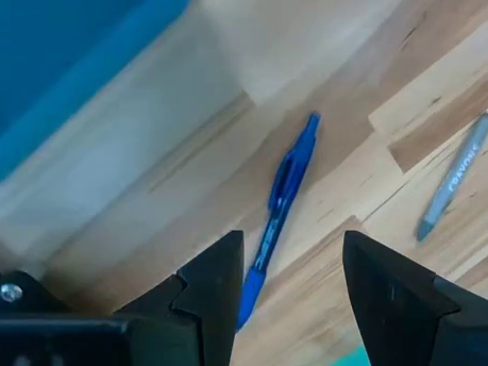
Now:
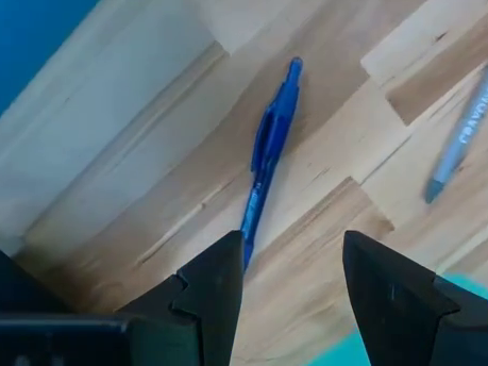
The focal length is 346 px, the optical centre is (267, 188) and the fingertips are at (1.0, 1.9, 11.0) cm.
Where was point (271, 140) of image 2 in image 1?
[289, 182]
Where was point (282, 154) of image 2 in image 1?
[297, 195]
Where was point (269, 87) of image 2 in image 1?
[289, 136]
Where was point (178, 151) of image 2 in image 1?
[202, 188]
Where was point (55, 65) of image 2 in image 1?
[90, 108]
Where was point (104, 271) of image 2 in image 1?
[123, 297]
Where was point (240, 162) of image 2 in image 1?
[259, 200]
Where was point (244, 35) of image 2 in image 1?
[270, 90]
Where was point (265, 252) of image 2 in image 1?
[275, 279]
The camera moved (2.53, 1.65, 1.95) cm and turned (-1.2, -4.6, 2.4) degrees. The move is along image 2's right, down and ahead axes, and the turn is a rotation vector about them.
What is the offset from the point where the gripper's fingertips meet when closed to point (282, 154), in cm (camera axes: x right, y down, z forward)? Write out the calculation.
In image 1: (297, 195)
Lens distortion: small
Without the rotation = (297, 195) rotated by (1.2, 4.6, -2.4) degrees = (325, 186)
Parallax in x = 325 − 282 = 43 px
Pixels from centre = 325 − 267 = 58 px
Depth = (focal length × move right − pixels from centre × move ahead) / parallax = (346 × 2.53 − 58 × 1.95) / 43 = (875.38 − 113.1) / 43 = 762.28 / 43 = 17.7 cm
Right of the camera = (x − centre x) × depth / focal length = (282 − 267) × 17.7 / 346 = 0.8 cm
Down from the camera = (y − centre y) × depth / focal length = (154 − 188) × 17.7 / 346 = -1.7 cm
From the fingertips = (right, down, depth) − fingertips = (0.8, -1.7, 17.7) − (1.0, 1.9, 11.0) = (-0.2, -3.6, 6.7) cm
Is that point where the fingertips would close? no
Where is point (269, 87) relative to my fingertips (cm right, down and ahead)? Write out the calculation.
In image 1: (289, 136)
Lens distortion: small
Without the rotation = (289, 136) rotated by (1.2, 4.6, -2.4) degrees = (315, 127)
Parallax in x = 315 − 269 = 46 px
Pixels from centre = 315 − 267 = 48 px
Depth = (focal length × move right − pixels from centre × move ahead) / parallax = (346 × 2.53 − 48 × 1.95) / 46 = (875.38 − 93.6) / 46 = 781.78 / 46 = 17.0 cm
Right of the camera = (x − centre x) × depth / focal length = (269 − 267) × 17.0 / 346 = 0.1 cm
Down from the camera = (y − centre y) × depth / focal length = (87 − 188) × 17.0 / 346 = -5.0 cm
From the fingertips = (right, down, depth) − fingertips = (0.1, -5.0, 17.0) − (1.0, 1.9, 11.0) = (-0.9, -6.9, 6.0) cm
Is that point where the fingertips would close? no
